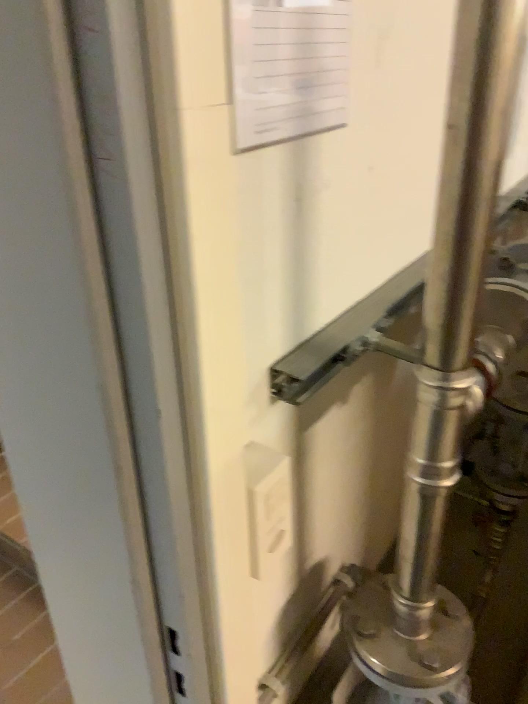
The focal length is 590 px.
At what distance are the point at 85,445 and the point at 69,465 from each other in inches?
2.2

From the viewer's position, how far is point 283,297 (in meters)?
0.70

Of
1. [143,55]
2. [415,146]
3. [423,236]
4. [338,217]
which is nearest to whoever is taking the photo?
[143,55]

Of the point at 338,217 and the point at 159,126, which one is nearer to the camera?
the point at 159,126

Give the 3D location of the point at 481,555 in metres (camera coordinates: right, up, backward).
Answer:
(0.59, -0.57, -1.59)

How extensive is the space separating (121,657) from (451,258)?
65cm

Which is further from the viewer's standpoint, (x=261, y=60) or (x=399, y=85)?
(x=399, y=85)

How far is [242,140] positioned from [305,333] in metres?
0.29

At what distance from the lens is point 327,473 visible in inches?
37.2

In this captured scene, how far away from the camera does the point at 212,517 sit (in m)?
0.59

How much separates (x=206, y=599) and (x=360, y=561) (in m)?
0.65

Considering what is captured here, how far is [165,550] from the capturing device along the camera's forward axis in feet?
1.98

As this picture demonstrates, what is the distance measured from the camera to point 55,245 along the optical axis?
18.9 inches

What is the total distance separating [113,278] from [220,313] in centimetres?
10

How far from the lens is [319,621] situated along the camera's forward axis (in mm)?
1022

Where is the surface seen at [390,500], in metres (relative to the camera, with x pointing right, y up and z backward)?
(0.28, -0.34, -1.29)

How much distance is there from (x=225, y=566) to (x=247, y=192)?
1.29ft

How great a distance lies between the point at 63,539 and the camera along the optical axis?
2.26ft

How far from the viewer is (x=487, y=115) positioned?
50 cm

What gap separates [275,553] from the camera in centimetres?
71

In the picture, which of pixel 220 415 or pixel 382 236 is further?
pixel 382 236

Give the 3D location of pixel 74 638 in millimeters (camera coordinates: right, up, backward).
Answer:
(-252, -393, -787)

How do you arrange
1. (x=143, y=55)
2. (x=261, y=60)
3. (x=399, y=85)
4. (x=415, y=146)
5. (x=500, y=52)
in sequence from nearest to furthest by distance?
1. (x=143, y=55)
2. (x=500, y=52)
3. (x=261, y=60)
4. (x=399, y=85)
5. (x=415, y=146)
